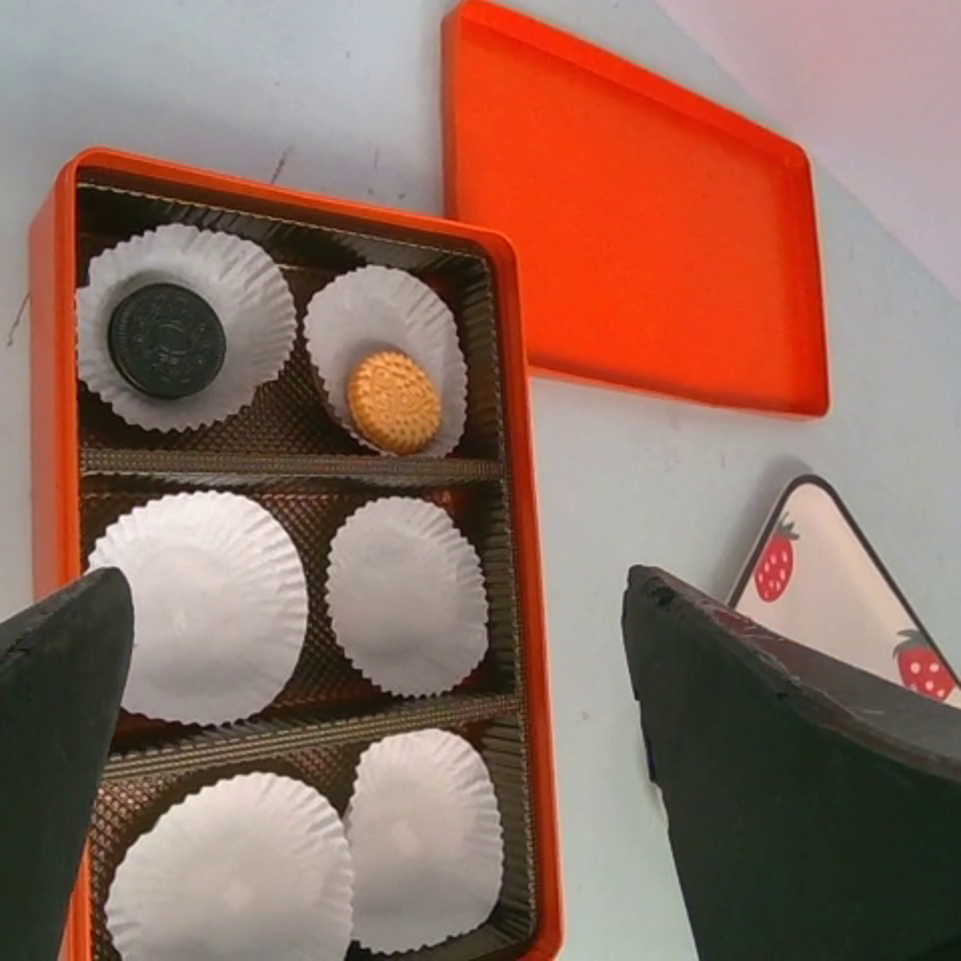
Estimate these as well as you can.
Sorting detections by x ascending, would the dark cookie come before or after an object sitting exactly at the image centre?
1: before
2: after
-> 1
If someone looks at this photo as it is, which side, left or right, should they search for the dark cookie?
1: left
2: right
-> 1
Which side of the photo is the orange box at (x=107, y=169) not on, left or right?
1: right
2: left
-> 1
